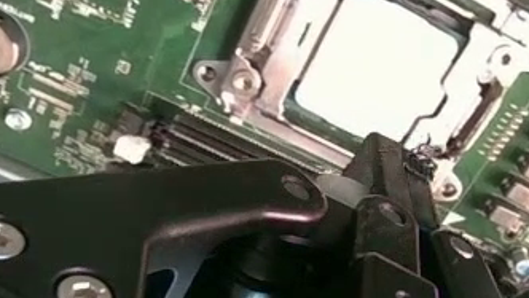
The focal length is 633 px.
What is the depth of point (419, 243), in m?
0.12
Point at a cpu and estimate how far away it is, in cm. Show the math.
Position in the image: (376, 61)
Edges: (349, 131), (411, 12)
Span in the image = √((411 - 349)² + (131 - 12)²) = 134 px
Actual span ≈ 4.3 cm
Depth = focal length · actual span / span in the image = 633 · 4.3 / 134 = 20.3 cm
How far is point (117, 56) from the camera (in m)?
0.21
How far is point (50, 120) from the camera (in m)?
0.22
